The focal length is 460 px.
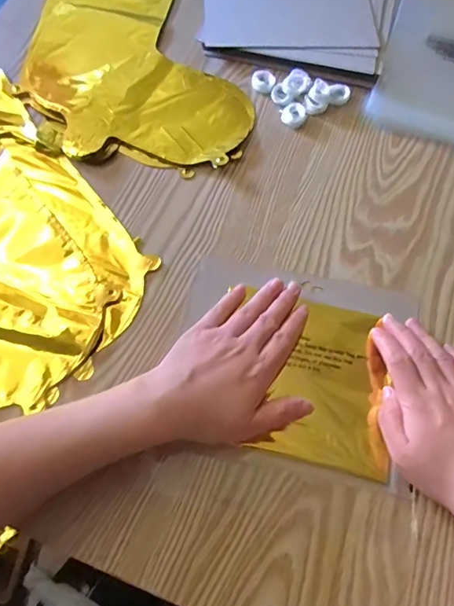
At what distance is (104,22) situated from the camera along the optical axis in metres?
0.534

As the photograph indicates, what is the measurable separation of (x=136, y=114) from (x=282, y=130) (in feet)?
0.498

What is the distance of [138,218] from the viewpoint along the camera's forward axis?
427mm

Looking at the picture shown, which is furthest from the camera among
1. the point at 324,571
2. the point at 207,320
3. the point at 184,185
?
the point at 184,185

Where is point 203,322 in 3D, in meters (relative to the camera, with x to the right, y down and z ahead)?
(-0.019, 0.016, 0.369)

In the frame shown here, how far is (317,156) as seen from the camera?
45.9 cm

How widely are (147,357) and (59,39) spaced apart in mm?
396

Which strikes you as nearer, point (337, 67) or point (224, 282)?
point (224, 282)

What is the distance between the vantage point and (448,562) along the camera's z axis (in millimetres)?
316

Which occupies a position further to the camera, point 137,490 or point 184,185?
point 184,185

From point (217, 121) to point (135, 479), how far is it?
1.139 feet

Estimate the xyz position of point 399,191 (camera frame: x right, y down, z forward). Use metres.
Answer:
(0.169, -0.110, 0.443)

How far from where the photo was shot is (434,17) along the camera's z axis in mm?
531

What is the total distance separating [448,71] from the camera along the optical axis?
50.5 centimetres

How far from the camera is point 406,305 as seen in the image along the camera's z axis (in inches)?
15.44

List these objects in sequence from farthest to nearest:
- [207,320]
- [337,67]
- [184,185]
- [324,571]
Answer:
1. [337,67]
2. [184,185]
3. [207,320]
4. [324,571]

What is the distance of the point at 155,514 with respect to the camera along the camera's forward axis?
326 mm

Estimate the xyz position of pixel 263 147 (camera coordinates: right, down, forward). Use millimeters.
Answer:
(37, -158, 460)

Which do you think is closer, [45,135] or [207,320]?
[207,320]

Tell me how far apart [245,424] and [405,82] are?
0.413 m

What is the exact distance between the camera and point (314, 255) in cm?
41.3

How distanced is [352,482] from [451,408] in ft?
0.292

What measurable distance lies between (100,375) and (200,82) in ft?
1.094
